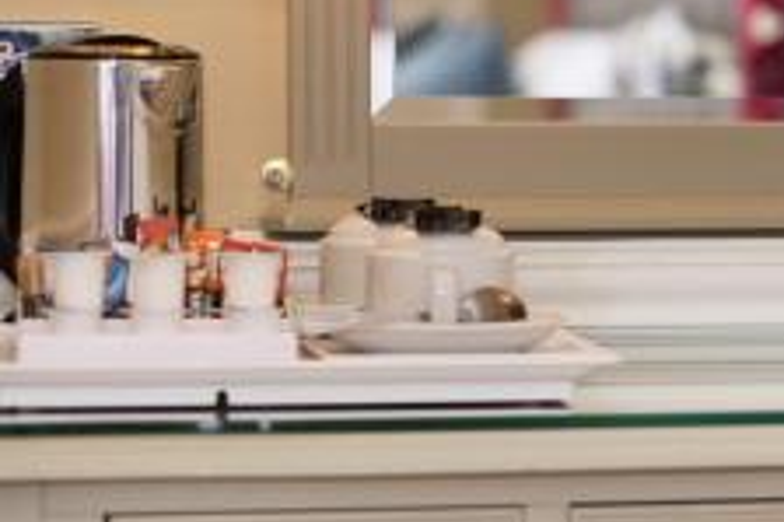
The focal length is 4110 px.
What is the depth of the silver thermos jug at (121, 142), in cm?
303.5
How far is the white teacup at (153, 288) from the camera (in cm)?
276.5
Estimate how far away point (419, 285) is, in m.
2.835
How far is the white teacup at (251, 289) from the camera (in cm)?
279.5
